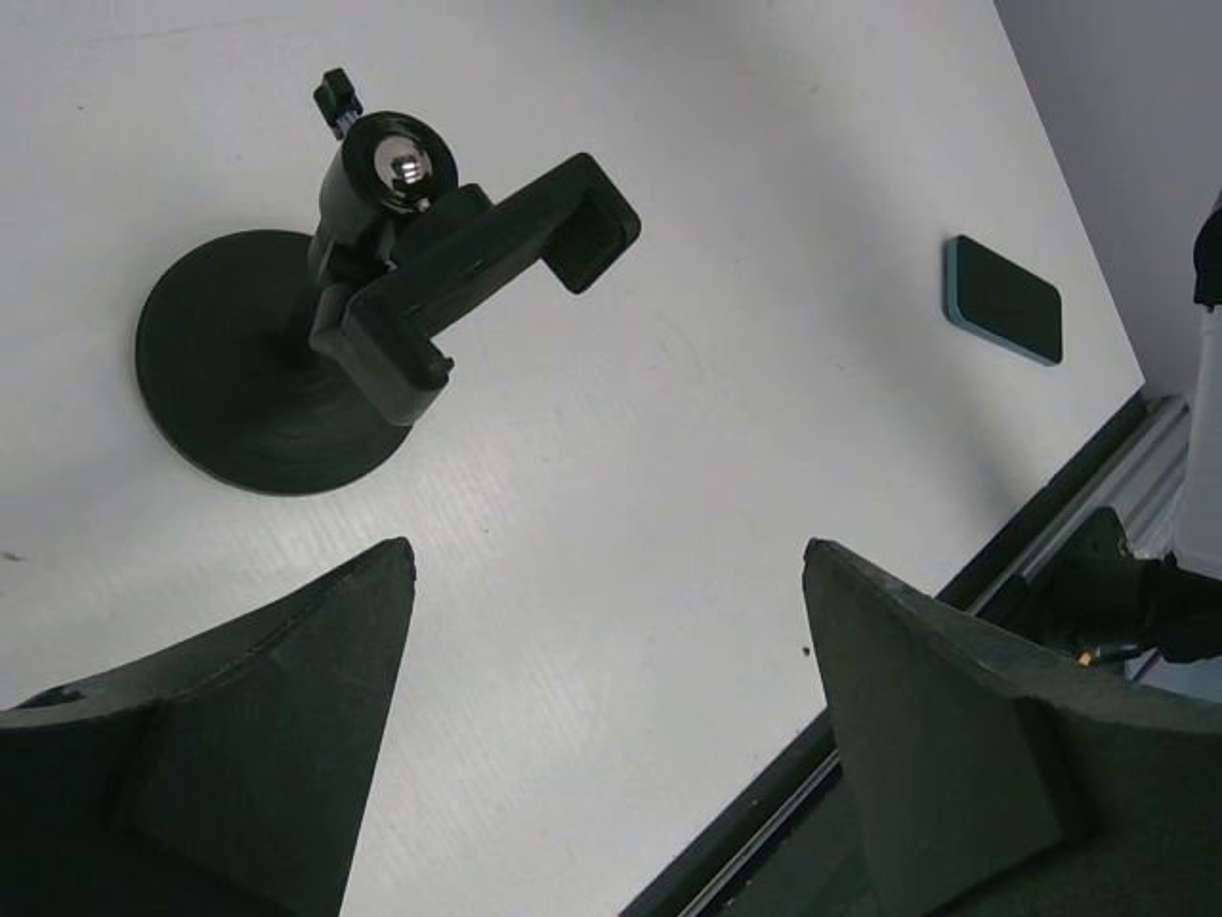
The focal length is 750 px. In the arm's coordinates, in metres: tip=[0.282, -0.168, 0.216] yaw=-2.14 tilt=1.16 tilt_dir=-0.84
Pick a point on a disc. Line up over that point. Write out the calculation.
Disc: at (264, 425)
Where the gripper would land: (362, 589)
Error right in the image ~ -0.045 m
Error up in the image ~ 0.064 m
Image right, in the arm's axes = (cos(yaw), sin(yaw)) = (cos(-2.14), sin(-2.14)) = (-0.539, -0.842)
Image up, in the arm's axes = (-sin(yaw), cos(yaw)) = (0.842, -0.539)
Move = error right * image right + error up * image up = -0.045 * (-0.539, -0.842) + 0.064 * (0.842, -0.539) = (0.078, 0.003) m
Target = tip + move = (0.282, -0.168) + (0.078, 0.003) = (0.360, -0.165) m
Length of the move = sqrt(0.078**2 + 0.003**2) = 0.078 m
Lined up to begin with (within 0.02 m)? 0.078 >= 0.02, so no
